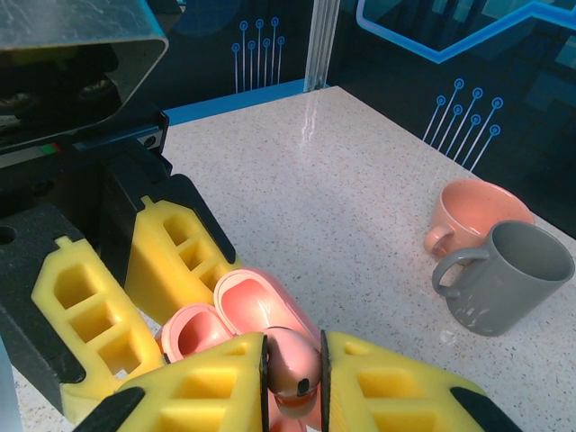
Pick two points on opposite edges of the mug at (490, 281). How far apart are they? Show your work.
Physical size ≈ 13.2 cm
Edge pixels: (451, 314), (548, 234)
Size in pixels = √((548 − 451)² + (314 − 234)²) = 126 px
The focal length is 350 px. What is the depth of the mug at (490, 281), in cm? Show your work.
Depth = focal length × physical size ÷ size in pixels = 350 × 13.2 ÷ 126 = 36.7 cm
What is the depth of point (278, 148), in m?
0.629
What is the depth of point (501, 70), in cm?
54.2
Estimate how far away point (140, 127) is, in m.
0.143
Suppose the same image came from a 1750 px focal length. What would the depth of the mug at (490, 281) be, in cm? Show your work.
Depth = focal length × physical size ÷ size in pixels = 1750 × 13.2 ÷ 126 = 183.3 cm
